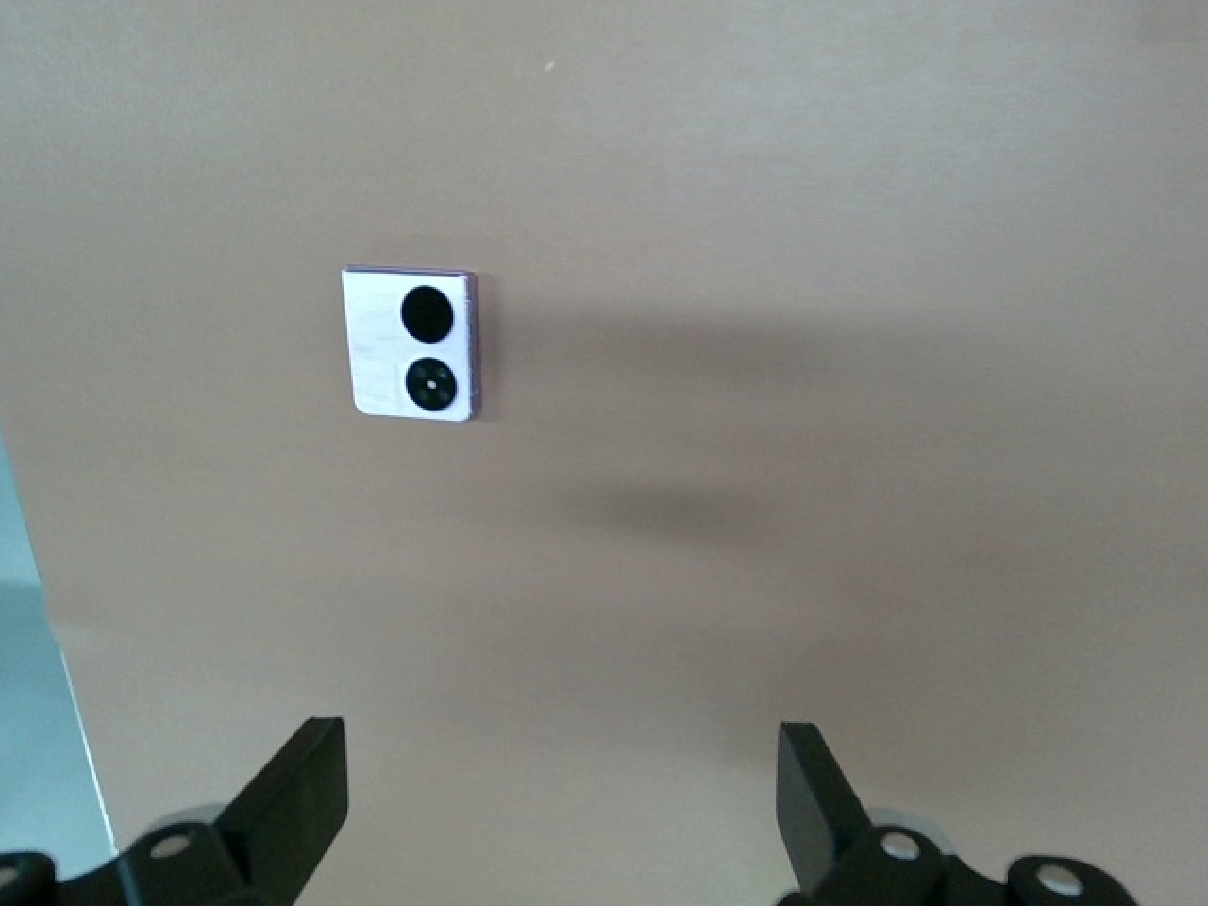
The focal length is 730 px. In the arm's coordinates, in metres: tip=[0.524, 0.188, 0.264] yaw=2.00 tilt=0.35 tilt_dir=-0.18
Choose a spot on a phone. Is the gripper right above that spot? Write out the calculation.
Phone: at (416, 342)
Spot straight below the gripper: (687, 400)
Gap right in the image ~ -0.150 m
Gap up in the image ~ 0.033 m
Image right, in the arm's axes = (cos(yaw), sin(yaw)) = (cos(2.00), sin(2.00)) = (-0.416, 0.909)
Image up, in the arm's axes = (-sin(yaw), cos(yaw)) = (-0.909, -0.416)
Move = gap right * image right + gap up * image up = -0.150 * (-0.416, 0.909) + 0.033 * (-0.909, -0.416) = (0.032, -0.150) m
Goal = tip + move = (0.524, 0.188) + (0.032, -0.150) = (0.556, 0.038) m
Length of the move = sqrt(0.032**2 + (-0.150)**2) = 0.153 m
Lined up (within 0.02 m)? 0.153 >= 0.02, so no
